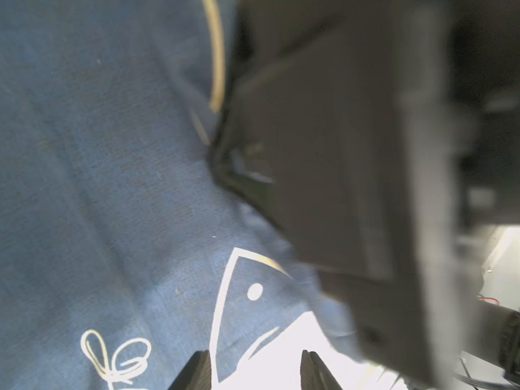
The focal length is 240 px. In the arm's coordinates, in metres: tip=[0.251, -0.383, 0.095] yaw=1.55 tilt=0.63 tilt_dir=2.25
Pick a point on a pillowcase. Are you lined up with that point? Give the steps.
Pillowcase: at (36, 185)
Going straight down, the gripper lands at: (206, 291)
Gap right in the picture ≈ -0.081 m
Gap up in the picture ≈ 0.065 m
Picture right, in the arm's axes = (cos(yaw), sin(yaw)) = (cos(1.55), sin(1.55)) = (0.021, 1.000)
Picture up, in the arm's axes = (-sin(yaw), cos(yaw)) = (-1.000, 0.021)
Move = gap right × picture right + gap up × picture up = -0.081 × (0.021, 1.000) + 0.065 × (-1.000, 0.021) = (-0.067, -0.080) m
New position = tip + move = (0.251, -0.383) + (-0.067, -0.080) = (0.184, -0.463) m
Length of the move = √((-0.067)² + (-0.080)²) = 0.104 m
Lined up (within 0.02 m)? 0.104 ≥ 0.02, so no
